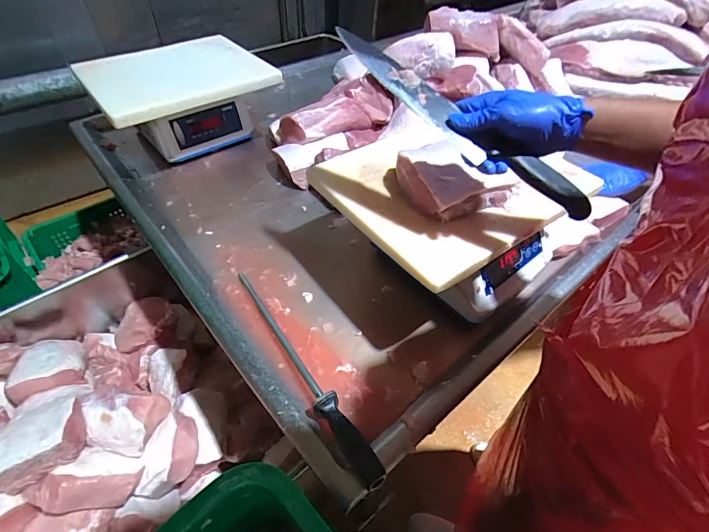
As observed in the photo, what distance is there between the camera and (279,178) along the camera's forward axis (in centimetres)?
92.0

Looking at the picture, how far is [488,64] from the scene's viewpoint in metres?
1.003

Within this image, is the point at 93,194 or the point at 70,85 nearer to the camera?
the point at 70,85

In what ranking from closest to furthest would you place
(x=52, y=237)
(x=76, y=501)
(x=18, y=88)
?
(x=76, y=501) → (x=52, y=237) → (x=18, y=88)

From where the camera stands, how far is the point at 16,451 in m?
0.587

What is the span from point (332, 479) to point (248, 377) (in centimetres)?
18.5

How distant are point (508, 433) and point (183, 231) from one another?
0.770 metres

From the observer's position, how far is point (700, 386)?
171mm

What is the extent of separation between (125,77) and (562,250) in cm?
116.4

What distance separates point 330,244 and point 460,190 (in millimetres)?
308

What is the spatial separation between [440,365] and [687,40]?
1458 mm

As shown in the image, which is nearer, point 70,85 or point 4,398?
point 4,398

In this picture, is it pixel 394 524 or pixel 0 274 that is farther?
pixel 394 524

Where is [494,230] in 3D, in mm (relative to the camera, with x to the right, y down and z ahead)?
(196, -50, 542)

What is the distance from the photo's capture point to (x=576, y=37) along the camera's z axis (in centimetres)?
128.1

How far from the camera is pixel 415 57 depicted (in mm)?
911

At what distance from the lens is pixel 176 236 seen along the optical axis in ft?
2.511

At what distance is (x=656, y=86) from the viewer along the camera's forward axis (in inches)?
48.23

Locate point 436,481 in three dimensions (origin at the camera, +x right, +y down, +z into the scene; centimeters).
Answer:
(25.7, 67.9, 121.9)

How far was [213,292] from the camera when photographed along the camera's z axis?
66.2cm

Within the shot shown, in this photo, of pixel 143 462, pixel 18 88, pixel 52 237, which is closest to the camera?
pixel 143 462

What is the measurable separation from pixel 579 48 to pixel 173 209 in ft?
4.413

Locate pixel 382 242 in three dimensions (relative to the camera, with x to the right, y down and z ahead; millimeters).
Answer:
(38, -32, 530)
